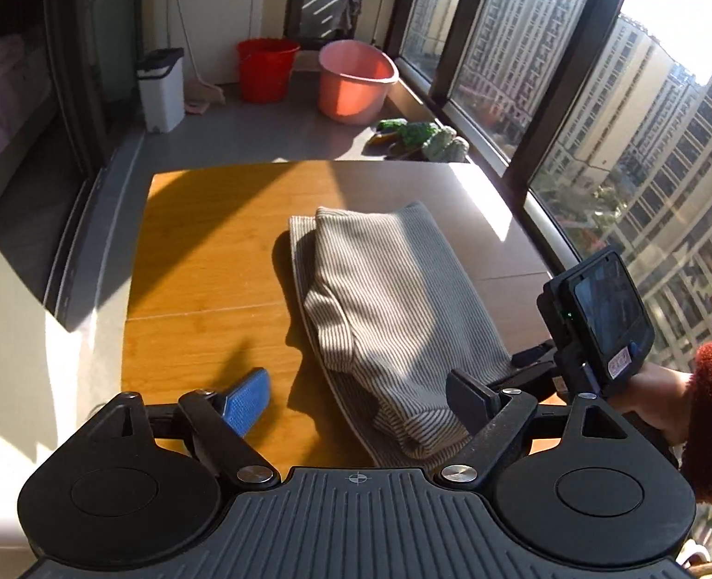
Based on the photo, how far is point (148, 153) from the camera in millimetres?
1195

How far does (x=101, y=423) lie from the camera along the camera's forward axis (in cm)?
7.0

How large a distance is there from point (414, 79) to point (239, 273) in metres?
1.663

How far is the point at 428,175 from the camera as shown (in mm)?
539

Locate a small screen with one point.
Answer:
(609, 299)

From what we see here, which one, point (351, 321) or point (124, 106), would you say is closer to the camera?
point (351, 321)

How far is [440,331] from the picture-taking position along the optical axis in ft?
1.194

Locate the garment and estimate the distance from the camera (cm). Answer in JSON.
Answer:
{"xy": [393, 317], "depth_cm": 36.4}

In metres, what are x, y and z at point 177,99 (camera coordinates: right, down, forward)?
(-0.820, -0.870, 1.262)

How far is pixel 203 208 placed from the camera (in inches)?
16.87

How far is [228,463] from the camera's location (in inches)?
2.56

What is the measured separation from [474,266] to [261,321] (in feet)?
0.926

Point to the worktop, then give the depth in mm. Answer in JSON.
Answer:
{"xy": [207, 261], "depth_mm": 388}

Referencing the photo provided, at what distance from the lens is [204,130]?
1.352m

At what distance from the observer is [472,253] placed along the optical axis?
1.512 feet

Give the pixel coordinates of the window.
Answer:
(633, 122)

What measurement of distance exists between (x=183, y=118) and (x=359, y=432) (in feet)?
5.481

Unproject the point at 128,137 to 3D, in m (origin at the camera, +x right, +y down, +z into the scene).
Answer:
(-1.025, -0.681, 1.204)

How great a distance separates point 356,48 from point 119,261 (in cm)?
153.8

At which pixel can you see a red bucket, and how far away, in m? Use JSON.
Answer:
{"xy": [267, 69], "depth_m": 1.405}

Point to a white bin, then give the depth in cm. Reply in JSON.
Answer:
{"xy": [160, 90], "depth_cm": 112.3}

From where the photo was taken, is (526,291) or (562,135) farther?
(562,135)

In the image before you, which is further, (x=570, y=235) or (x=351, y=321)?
(x=570, y=235)
